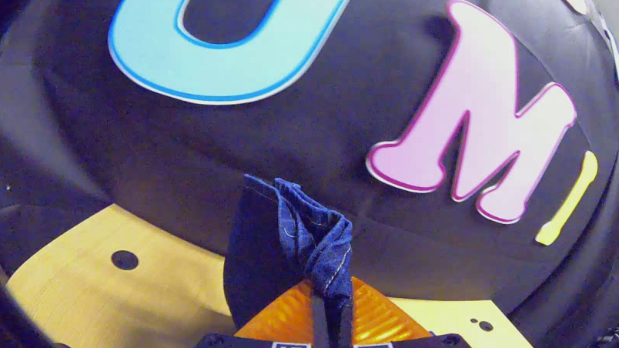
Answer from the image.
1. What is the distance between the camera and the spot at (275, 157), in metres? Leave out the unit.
0.321
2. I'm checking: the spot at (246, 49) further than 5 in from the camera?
yes
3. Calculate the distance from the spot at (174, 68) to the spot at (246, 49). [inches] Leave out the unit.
4.0
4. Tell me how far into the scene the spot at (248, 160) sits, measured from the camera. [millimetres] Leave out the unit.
325
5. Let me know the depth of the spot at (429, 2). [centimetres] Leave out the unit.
21.7
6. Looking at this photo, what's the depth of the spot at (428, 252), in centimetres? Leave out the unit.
39.7
